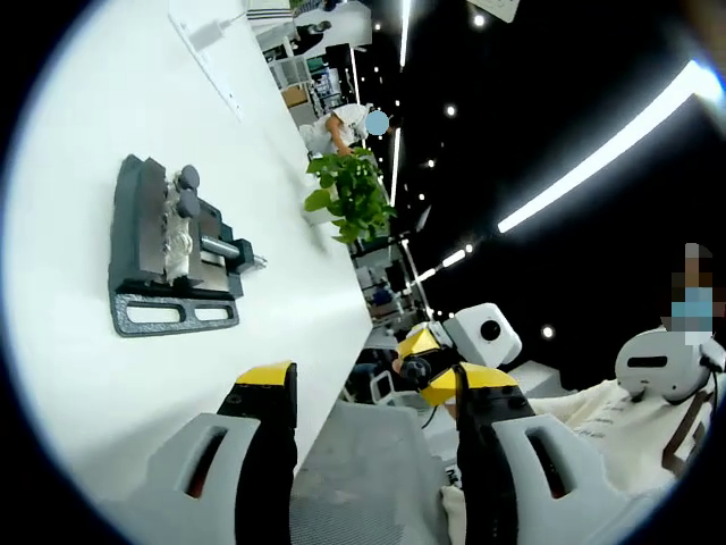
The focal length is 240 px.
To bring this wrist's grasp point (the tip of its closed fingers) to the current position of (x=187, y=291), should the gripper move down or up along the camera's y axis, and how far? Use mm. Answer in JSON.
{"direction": "up", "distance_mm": 38}

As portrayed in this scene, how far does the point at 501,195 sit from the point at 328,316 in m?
3.257

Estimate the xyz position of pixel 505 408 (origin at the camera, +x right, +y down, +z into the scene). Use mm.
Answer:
(46, 50, 63)

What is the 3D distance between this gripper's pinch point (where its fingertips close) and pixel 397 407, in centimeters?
39.2

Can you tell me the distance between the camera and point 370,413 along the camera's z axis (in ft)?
1.311

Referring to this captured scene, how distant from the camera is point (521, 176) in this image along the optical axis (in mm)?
2480

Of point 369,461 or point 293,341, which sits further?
point 293,341

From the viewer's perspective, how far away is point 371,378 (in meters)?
2.674

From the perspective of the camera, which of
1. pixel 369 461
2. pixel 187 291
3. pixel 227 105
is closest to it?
pixel 187 291

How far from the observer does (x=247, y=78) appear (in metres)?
0.431

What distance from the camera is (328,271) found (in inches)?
33.99

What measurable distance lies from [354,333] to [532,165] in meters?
2.768

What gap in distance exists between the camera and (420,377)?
118 mm

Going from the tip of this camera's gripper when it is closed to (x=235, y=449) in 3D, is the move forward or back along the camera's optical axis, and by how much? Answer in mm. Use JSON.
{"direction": "back", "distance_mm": 72}

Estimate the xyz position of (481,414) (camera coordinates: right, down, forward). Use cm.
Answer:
(3.7, 5.1, 6.3)

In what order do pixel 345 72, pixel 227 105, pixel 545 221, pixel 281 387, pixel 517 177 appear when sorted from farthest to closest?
pixel 345 72
pixel 517 177
pixel 545 221
pixel 227 105
pixel 281 387

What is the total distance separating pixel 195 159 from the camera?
0.209 metres

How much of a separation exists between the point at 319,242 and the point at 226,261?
0.675 metres

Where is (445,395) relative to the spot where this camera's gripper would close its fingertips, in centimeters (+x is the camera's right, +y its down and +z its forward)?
(4.1, 2.3, 1.2)

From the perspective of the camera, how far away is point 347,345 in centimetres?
74.1

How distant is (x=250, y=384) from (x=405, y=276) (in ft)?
18.567

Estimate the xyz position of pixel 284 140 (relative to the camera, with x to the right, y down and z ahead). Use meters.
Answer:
(-0.321, -0.450, 0.750)

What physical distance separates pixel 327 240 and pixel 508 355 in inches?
37.60

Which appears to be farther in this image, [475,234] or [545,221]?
[475,234]

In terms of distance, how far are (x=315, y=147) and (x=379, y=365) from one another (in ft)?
8.275

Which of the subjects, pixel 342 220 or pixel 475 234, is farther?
pixel 475 234

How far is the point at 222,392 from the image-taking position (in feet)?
0.519
